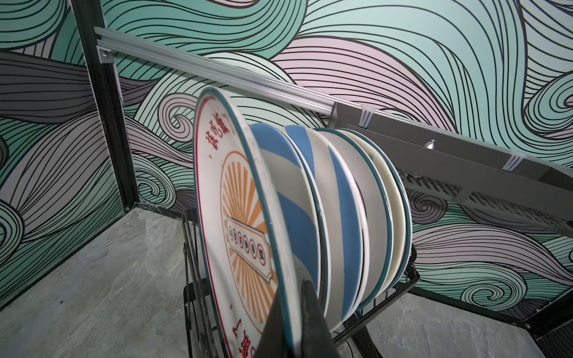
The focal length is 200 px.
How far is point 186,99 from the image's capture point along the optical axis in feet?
1.462

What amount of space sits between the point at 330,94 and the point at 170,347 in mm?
513

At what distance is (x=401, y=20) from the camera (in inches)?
12.95

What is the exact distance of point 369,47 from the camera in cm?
35.2

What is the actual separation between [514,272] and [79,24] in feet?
3.614

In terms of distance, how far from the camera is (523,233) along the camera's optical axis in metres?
0.469

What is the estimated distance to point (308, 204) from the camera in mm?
131

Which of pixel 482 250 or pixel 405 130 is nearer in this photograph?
pixel 405 130

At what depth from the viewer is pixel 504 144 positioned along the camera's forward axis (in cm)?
38.9

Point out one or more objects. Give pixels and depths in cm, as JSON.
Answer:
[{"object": "sunburst plate", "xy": [236, 217], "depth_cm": 15.9}]

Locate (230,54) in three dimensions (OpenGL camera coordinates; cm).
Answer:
(-12.4, 22.1, -39.0)

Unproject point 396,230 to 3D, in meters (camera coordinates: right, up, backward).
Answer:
(0.090, -0.045, -0.178)

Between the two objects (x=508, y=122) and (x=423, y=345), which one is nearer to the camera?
(x=508, y=122)

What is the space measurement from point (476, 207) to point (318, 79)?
0.318 m

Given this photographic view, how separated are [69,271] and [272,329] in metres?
0.568

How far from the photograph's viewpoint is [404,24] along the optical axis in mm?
330

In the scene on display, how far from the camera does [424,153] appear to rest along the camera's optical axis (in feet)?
0.859

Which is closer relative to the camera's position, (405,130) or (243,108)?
(405,130)
